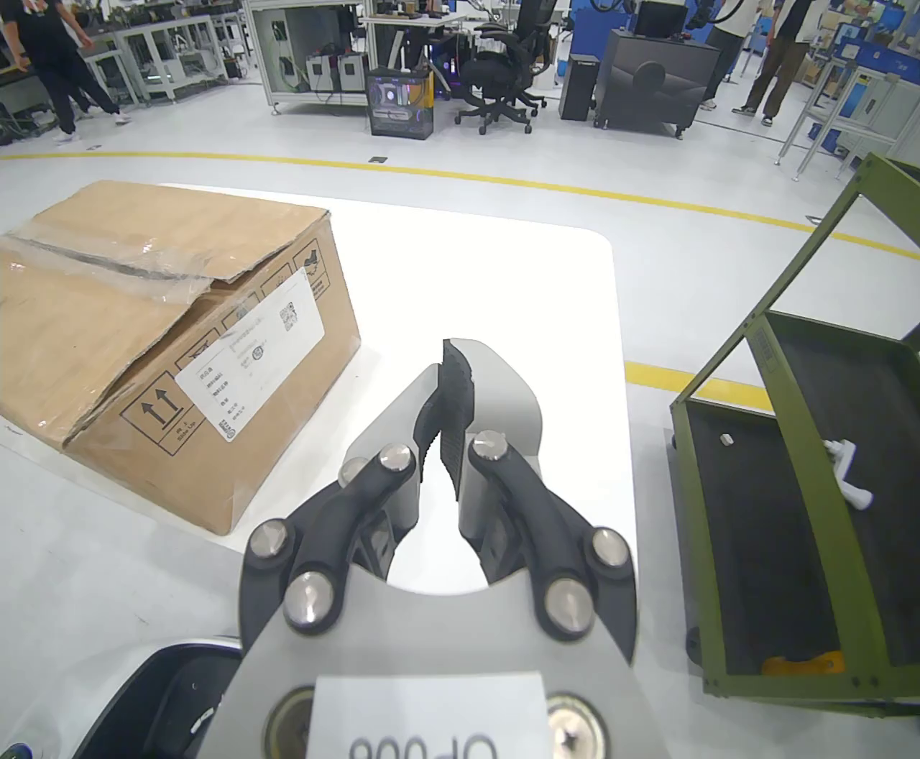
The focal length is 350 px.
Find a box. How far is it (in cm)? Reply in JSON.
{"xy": [174, 333], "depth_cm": 20.9}
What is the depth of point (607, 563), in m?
0.07
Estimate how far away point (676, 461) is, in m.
0.99
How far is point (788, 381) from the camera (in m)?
0.58
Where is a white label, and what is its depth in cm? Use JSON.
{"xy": [250, 359], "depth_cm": 25.9}
